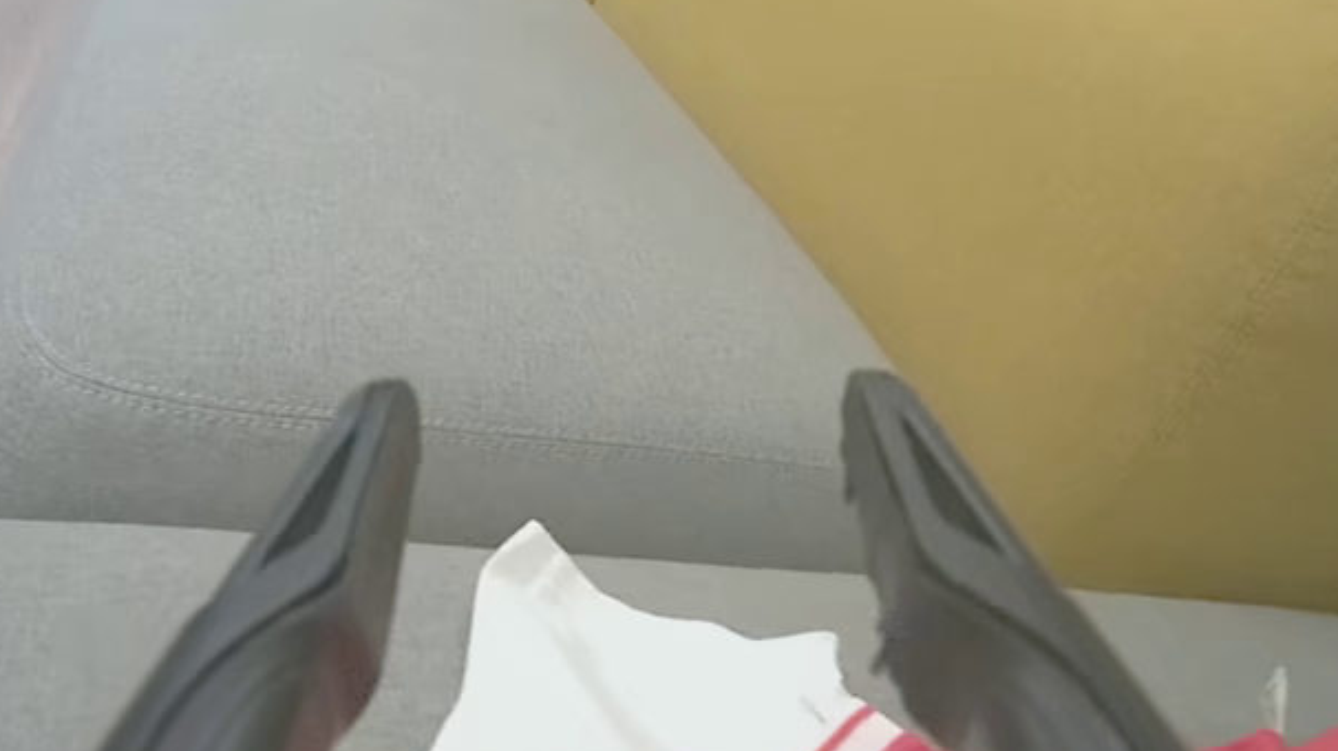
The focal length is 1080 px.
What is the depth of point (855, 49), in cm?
91.7
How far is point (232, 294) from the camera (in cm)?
51.1
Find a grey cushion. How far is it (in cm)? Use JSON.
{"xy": [369, 177], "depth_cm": 63.1}
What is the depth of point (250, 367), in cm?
48.6
